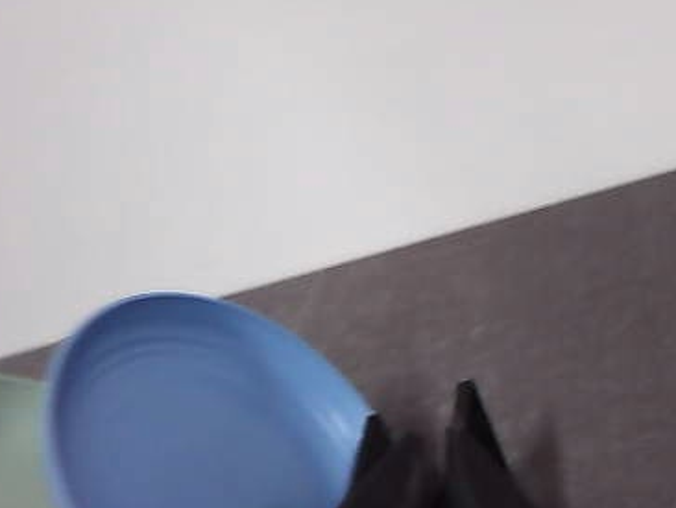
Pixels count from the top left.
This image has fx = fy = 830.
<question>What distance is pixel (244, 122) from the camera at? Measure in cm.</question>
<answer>75.4 centimeters.</answer>
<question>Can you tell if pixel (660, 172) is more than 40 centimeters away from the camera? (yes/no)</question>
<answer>Yes.</answer>
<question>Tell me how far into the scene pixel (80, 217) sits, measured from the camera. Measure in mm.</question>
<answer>830 millimeters.</answer>
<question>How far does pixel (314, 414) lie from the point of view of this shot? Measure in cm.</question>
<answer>46.4 centimeters.</answer>
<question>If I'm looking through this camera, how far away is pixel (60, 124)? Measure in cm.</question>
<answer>78.6 centimeters.</answer>
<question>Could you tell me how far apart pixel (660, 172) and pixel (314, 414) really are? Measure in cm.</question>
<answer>41.8 centimeters.</answer>
